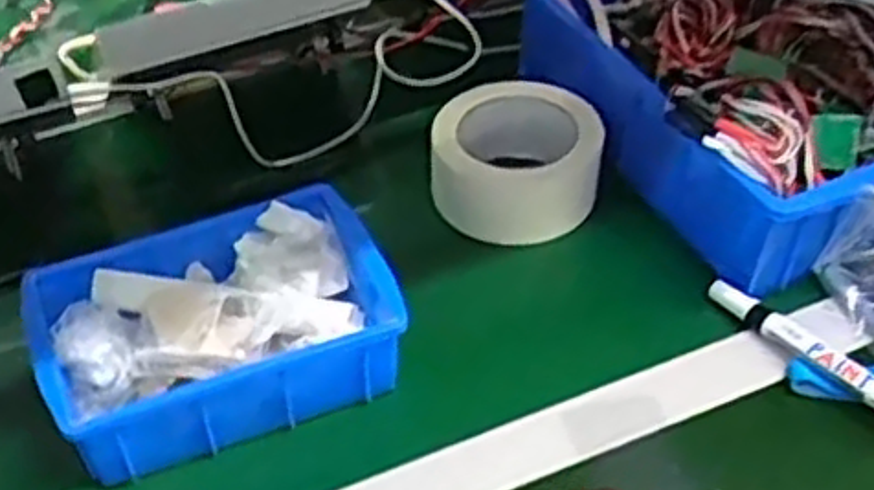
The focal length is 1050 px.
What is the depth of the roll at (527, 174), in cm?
72.4
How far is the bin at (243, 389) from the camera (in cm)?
61.8
